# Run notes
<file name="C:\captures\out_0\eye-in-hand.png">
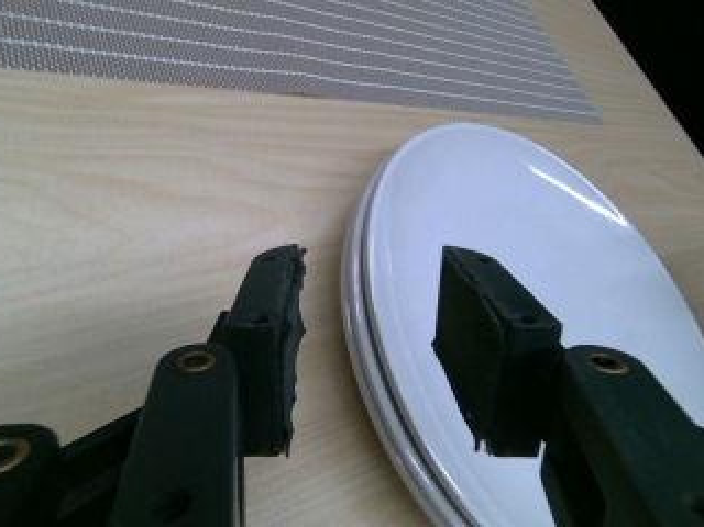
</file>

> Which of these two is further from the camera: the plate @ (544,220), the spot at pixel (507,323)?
plate @ (544,220)
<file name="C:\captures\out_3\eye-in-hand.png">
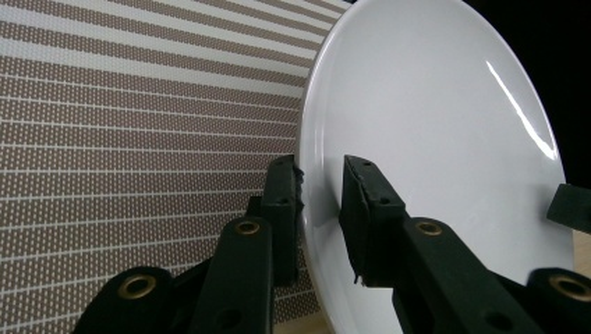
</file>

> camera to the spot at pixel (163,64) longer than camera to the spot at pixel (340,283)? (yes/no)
yes
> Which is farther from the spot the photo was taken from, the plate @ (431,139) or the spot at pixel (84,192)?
plate @ (431,139)
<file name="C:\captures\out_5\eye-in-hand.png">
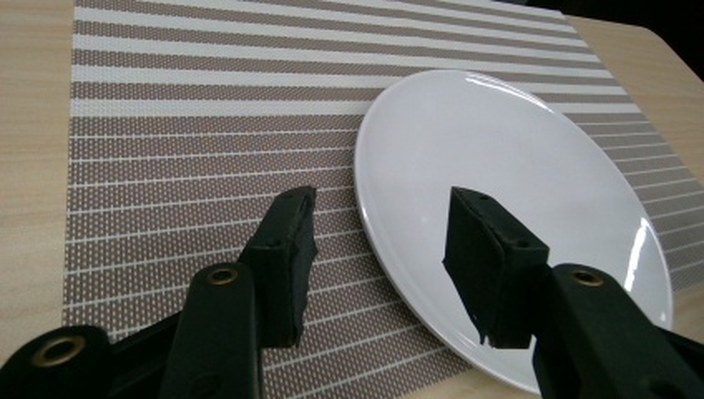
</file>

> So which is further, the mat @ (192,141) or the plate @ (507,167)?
plate
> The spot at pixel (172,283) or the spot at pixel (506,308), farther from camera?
spot at pixel (172,283)
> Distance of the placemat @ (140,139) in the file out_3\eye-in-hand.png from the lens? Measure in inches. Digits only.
6.5
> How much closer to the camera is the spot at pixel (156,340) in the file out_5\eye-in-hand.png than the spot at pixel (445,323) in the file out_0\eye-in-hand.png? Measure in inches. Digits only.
1.4
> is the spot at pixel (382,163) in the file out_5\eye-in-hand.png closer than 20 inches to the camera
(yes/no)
yes
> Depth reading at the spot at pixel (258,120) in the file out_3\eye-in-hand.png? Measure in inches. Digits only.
8.3
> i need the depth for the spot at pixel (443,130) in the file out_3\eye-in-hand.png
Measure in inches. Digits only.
7.2
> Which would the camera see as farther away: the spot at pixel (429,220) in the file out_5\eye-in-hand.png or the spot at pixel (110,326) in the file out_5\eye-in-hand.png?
spot at pixel (429,220) in the file out_5\eye-in-hand.png
